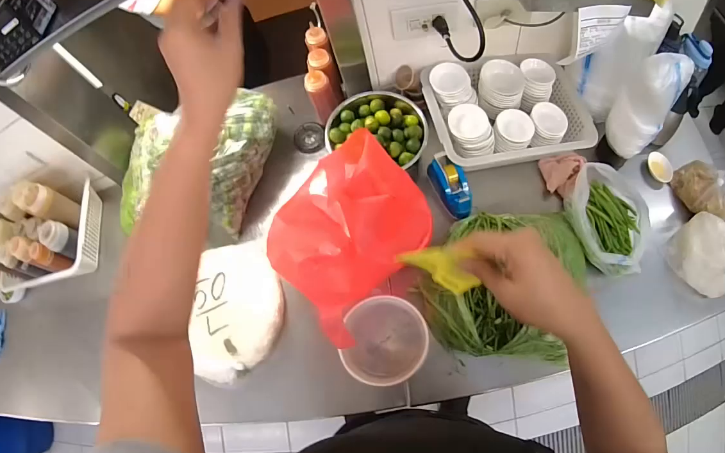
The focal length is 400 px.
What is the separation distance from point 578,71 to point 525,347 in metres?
0.567

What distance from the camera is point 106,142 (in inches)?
30.85

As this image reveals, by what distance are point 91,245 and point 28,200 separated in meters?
0.188

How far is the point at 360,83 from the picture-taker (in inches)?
29.23

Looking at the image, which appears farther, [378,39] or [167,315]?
[378,39]

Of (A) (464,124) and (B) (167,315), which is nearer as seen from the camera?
(B) (167,315)

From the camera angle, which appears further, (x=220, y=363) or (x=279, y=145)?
(x=279, y=145)

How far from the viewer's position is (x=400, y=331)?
591 millimetres

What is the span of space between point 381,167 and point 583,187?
35.6 centimetres

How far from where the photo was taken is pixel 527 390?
1374mm

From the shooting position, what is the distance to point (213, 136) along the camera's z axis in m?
0.340

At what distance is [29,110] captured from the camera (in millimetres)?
538

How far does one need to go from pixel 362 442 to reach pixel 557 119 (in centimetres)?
66.0

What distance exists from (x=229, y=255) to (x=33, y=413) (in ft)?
2.740

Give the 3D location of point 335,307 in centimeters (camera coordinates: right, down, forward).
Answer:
(-3.4, 10.6, 51.1)

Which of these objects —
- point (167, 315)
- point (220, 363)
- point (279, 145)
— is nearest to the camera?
point (167, 315)

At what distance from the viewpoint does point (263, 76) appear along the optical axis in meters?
1.526

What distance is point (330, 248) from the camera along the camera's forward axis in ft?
1.958

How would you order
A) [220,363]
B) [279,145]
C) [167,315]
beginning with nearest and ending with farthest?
[167,315] < [220,363] < [279,145]

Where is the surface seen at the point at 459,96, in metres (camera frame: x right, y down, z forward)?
(0.192, -0.252, 0.722)

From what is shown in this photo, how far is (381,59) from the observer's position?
0.716m

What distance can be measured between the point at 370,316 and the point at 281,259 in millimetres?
162

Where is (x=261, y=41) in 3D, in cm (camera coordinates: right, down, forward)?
(-36.8, -73.5, 139.2)
